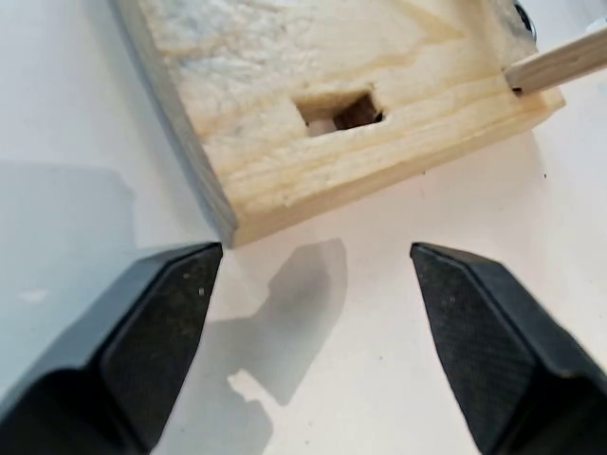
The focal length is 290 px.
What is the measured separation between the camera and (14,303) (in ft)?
0.241

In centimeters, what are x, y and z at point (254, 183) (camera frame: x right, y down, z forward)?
(-1.5, -1.7, 8.4)

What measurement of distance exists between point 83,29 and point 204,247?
0.085 metres

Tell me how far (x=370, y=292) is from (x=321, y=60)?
90mm

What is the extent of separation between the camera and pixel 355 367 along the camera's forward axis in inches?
4.36

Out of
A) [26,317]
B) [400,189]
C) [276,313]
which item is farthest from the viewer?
[400,189]

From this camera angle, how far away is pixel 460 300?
0.069 meters

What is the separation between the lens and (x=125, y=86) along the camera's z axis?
0.097m

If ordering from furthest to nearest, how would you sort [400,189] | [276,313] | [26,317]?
[400,189] > [276,313] > [26,317]

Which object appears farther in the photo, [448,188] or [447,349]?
[448,188]

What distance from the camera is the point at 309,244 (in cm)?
11.5

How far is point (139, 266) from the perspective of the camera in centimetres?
7.0

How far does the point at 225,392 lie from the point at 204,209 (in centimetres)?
6.0

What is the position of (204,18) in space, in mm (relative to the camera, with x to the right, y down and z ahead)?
(-31, -68, 87)

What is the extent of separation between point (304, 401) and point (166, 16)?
128mm

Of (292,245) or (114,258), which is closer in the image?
(114,258)

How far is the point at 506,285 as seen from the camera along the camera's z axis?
6.2 cm

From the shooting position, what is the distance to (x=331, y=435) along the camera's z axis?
0.329 ft

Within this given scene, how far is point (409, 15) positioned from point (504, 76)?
6.0 centimetres

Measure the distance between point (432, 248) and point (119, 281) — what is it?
83 millimetres

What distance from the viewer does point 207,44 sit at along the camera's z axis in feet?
0.282

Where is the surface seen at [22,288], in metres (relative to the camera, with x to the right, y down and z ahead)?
(-0.074, 0.012, 0.074)
